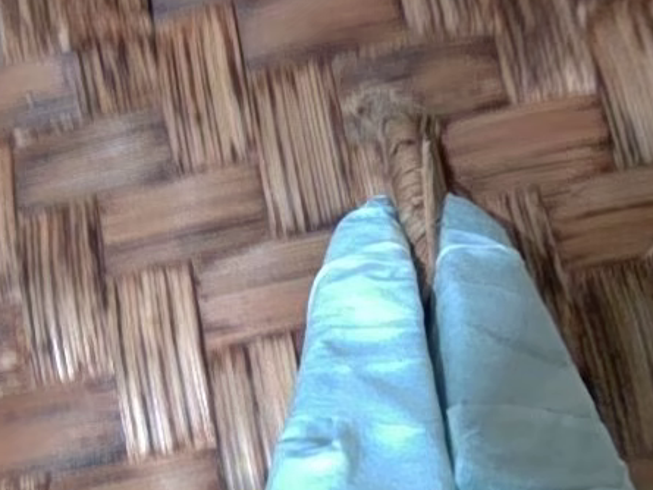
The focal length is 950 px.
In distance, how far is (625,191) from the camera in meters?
0.137

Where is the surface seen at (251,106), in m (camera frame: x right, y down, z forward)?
(-0.011, -0.021, 0.144)

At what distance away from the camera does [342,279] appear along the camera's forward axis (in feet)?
0.385

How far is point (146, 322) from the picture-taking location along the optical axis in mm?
139

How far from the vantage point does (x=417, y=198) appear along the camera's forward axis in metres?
0.134

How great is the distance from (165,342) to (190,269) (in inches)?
0.44

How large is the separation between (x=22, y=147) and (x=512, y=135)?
0.245ft

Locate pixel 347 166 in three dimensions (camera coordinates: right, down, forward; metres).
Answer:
(0.003, -0.012, 0.141)

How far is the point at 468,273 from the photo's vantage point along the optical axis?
11.5cm

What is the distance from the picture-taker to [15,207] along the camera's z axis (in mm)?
145

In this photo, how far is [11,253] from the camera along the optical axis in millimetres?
143

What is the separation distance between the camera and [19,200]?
14.5 centimetres

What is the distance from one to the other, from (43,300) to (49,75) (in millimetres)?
36

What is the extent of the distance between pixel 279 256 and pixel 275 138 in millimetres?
18

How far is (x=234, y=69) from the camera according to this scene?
14.6 cm

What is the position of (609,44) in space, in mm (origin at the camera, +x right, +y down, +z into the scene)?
(43, -30, 143)

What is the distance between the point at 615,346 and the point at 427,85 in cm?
4.7
